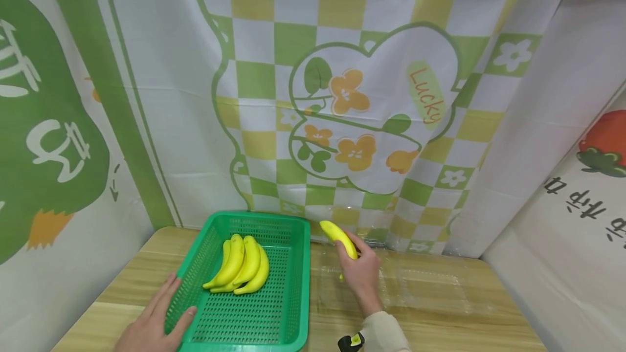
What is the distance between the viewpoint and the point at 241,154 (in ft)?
1.774

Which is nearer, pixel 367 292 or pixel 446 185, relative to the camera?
pixel 367 292

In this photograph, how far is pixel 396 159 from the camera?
1.720 ft

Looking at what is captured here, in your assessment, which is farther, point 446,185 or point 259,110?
point 446,185

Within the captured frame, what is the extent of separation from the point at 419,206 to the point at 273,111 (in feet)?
1.513

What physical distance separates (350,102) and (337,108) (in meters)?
0.026

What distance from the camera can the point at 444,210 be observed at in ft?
2.074

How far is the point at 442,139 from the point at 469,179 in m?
0.132

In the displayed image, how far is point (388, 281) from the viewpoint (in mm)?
635

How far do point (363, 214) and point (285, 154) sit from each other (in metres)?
0.268

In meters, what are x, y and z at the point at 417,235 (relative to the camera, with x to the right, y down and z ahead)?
(0.278, 0.193, 0.690)

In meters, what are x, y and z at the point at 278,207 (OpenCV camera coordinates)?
(-0.114, 0.096, 0.652)

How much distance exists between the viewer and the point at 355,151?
51.1 cm

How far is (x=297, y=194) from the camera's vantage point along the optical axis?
1.989 feet

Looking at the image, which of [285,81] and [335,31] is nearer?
[335,31]

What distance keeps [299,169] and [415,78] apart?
0.316 m

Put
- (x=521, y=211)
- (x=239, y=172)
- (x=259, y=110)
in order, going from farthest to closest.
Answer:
(x=521, y=211), (x=239, y=172), (x=259, y=110)

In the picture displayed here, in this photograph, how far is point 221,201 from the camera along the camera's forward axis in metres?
0.791

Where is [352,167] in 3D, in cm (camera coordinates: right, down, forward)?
(7.2, -2.0, 53.8)

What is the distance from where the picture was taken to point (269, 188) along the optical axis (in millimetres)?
603

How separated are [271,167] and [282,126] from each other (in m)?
0.110

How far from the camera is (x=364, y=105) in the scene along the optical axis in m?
0.449

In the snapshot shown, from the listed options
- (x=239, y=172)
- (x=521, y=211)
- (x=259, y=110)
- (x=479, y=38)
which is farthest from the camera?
(x=521, y=211)
